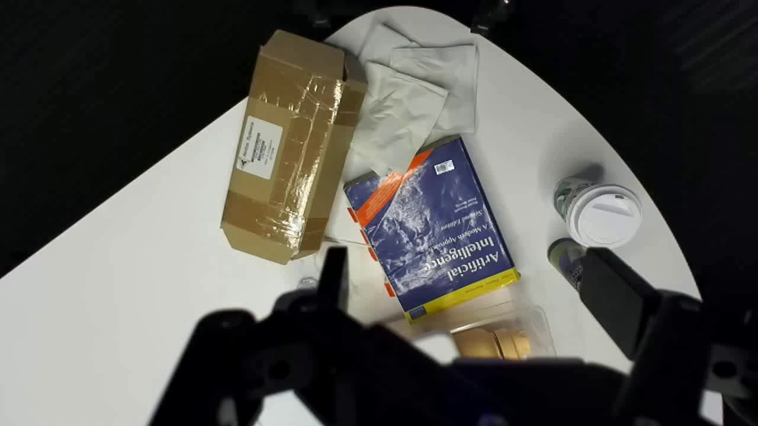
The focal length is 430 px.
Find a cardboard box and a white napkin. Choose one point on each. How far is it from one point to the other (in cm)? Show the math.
Cardboard box: pixel (309, 77), depth ≈ 55.8 cm
White napkin: pixel (404, 101), depth ≈ 60.5 cm
Difference in the image plane ≈ 12.5 cm
Depth difference = 60.5 - 55.8 = 4.7 cm
Straight-line distance = sqrt(difference in the image plane^2 + depth difference^2) = sqrt(12.5^2 + 4.7^2) = 13.4 cm
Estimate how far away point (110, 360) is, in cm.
75.8
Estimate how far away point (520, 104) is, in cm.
63.1
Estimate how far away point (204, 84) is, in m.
1.37
